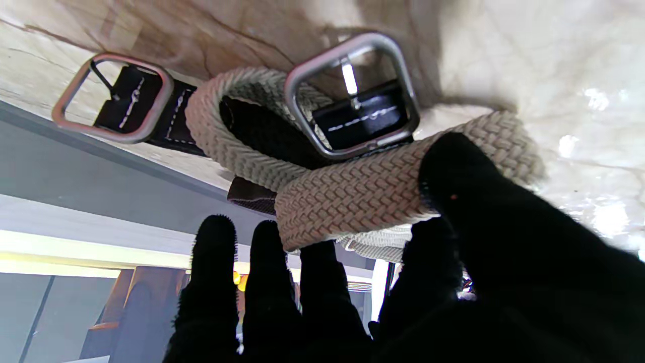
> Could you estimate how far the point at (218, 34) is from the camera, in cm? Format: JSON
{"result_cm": 10.3}
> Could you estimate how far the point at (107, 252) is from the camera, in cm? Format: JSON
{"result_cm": 32.9}
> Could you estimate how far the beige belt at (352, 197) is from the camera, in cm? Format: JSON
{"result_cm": 10.7}
